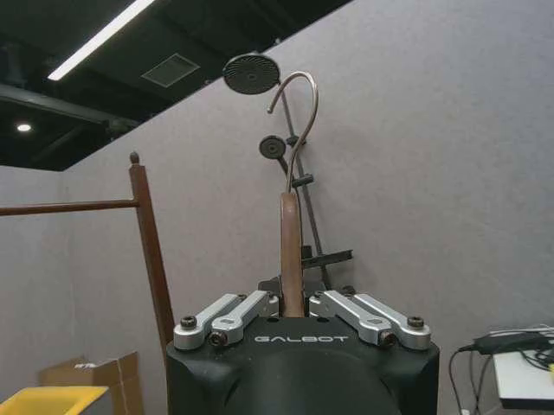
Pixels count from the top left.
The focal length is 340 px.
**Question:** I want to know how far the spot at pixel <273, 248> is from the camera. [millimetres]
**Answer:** 1396

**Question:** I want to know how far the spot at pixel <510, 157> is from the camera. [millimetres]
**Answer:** 975

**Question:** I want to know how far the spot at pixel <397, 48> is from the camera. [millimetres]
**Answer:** 1122

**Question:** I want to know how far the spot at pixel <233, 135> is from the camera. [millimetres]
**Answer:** 1459

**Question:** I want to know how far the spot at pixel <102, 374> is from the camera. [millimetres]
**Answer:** 1612

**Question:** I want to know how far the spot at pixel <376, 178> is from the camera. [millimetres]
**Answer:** 1163

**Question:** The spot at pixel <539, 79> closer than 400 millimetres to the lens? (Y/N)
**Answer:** N.

